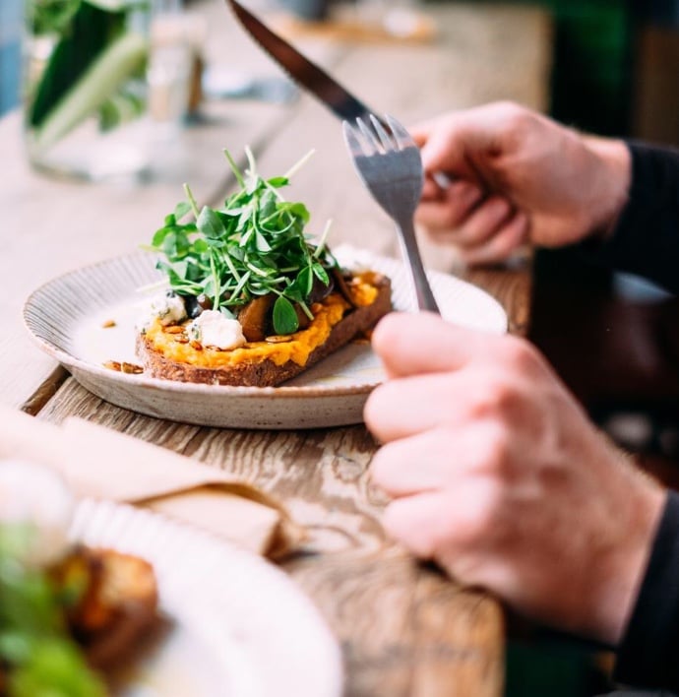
Input: need width of the fork
Use cm.
Output: 2.8 centimeters
Input: If you measured the crumbled cheese located at (216, 331) with a tape, what would you get along its longest side (cm)?
Output: 2.8 centimeters
Input: what depth is the fork at
Use cm.
Output: 83.8 centimeters
Input: What's the camera depth reading for the sourdough bread slice located at (263, 363) (cm)?
Output: 77.8 centimeters
